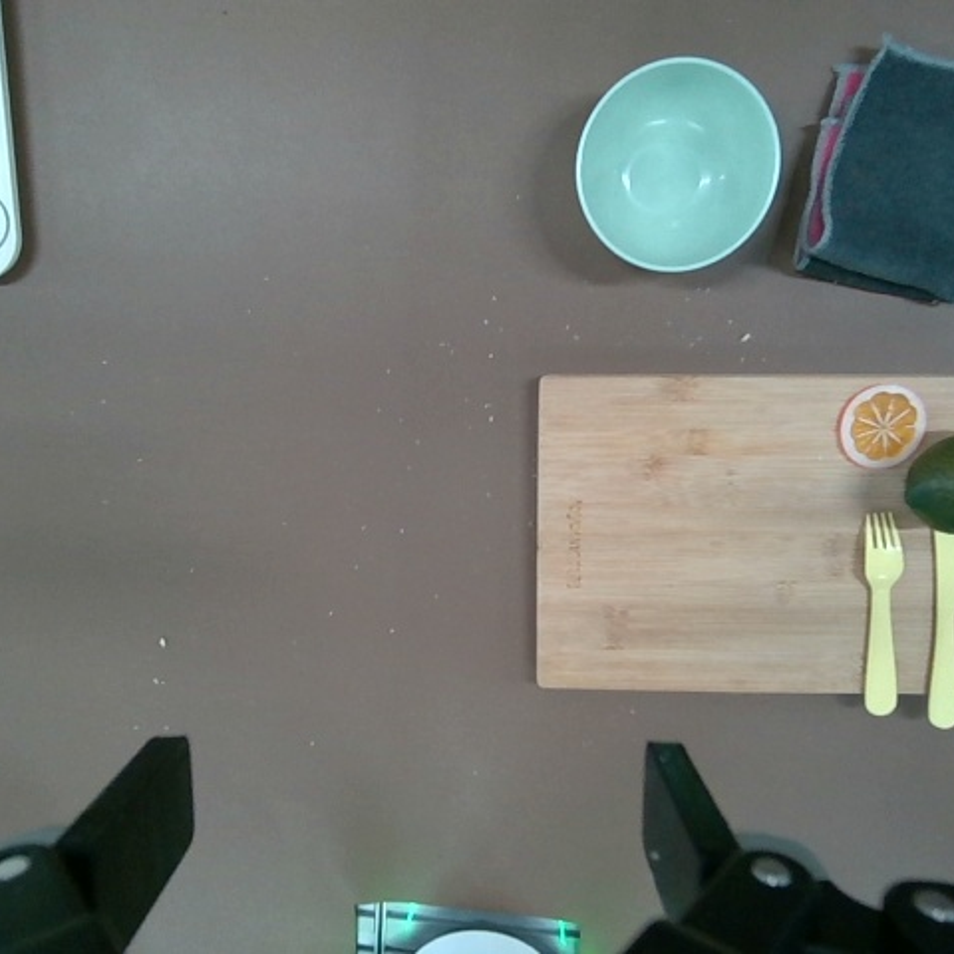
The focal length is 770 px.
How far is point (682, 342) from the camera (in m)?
0.530
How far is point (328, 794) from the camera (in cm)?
64.2
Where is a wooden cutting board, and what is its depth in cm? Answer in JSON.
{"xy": [702, 505], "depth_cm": 54.3}
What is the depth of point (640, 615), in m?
0.567
